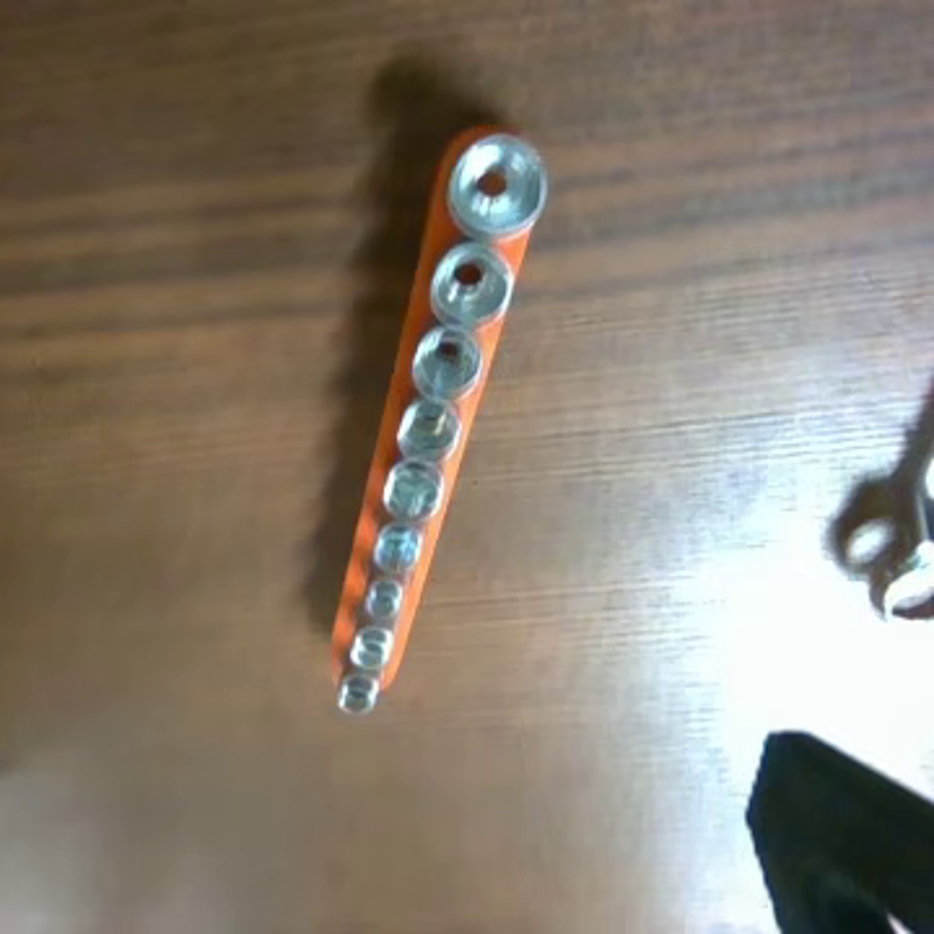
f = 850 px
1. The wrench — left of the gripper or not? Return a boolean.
false
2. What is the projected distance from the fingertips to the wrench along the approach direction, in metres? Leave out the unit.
0.080
